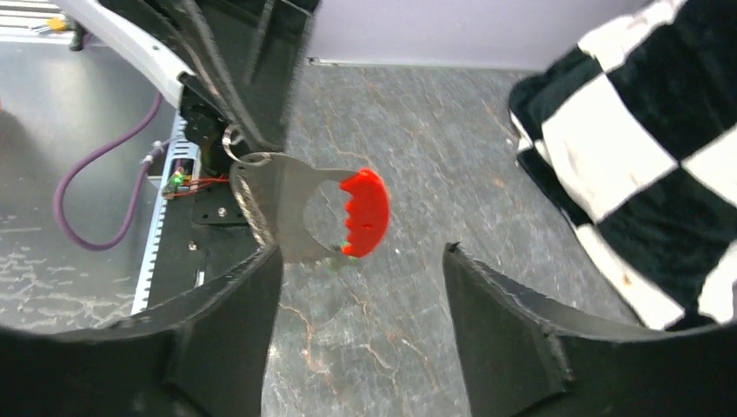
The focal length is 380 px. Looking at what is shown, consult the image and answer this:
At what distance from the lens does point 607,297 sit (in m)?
0.468

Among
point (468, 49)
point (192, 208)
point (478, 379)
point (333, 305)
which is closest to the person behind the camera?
point (478, 379)

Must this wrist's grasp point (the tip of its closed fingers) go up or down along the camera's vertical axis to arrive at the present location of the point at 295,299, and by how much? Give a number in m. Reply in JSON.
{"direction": "down", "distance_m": 0.082}

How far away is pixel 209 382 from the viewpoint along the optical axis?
7.9cm

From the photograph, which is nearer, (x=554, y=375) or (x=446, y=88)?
(x=554, y=375)

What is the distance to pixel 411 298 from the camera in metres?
0.434

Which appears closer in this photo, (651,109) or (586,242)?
(651,109)

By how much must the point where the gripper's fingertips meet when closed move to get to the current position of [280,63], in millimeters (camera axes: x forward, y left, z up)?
(44, 43, 92)

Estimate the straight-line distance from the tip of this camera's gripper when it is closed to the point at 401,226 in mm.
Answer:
342

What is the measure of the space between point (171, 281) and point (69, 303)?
0.097m

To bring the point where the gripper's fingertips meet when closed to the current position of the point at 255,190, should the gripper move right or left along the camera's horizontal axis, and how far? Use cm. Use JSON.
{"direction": "left", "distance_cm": 5.5}

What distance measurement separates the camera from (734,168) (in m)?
0.388

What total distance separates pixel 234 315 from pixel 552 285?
1.520 ft

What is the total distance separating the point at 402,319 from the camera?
1.373 feet

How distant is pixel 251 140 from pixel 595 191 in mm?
466

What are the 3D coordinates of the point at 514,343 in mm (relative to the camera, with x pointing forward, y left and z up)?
(79, -31, -28)

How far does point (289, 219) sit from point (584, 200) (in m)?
0.448

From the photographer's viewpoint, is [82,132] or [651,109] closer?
[651,109]

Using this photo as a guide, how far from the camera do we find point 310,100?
0.601 meters

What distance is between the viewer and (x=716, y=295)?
18.22 inches

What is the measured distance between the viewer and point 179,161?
1.634 feet

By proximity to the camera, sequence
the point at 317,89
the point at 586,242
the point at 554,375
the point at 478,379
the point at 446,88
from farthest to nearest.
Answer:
the point at 446,88
the point at 317,89
the point at 586,242
the point at 478,379
the point at 554,375

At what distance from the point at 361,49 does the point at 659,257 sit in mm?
591

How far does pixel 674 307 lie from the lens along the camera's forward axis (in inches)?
17.89

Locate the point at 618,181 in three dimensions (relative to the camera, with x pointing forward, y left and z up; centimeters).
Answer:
(46.3, -31.2, 3.6)

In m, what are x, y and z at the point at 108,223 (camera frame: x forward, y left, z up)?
(0.435, 0.301, -0.016)

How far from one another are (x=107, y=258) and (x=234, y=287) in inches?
15.88
